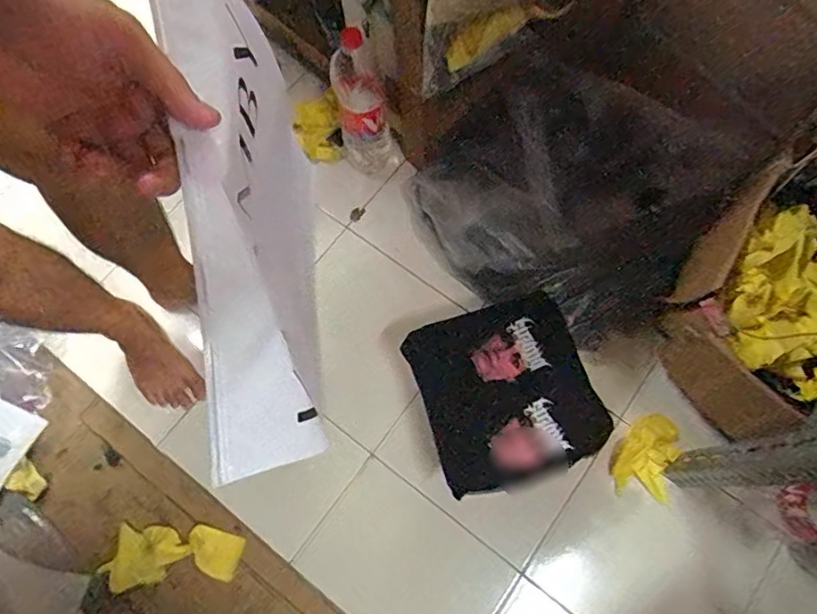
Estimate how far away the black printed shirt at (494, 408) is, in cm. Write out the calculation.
Edges: (478, 309), (537, 477)
Actual span ≈ 25.5 cm
Apparent span = √((537 - 478)² + (477 - 309)²) = 178 px
Focal length ≈ 570 px
Distance from the camera = focal length × actual span / apparent span = 570 × 25.5 / 178 = 81.7 cm
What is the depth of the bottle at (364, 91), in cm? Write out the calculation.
Edges: (342, 29), (380, 172)
Actual span ≈ 26.2 cm
Apparent span = √((380 - 342)² + (172 - 29)²) = 148 px
Distance from the camera = focal length × actual span / apparent span = 570 × 26.2 / 148 = 100.9 cm
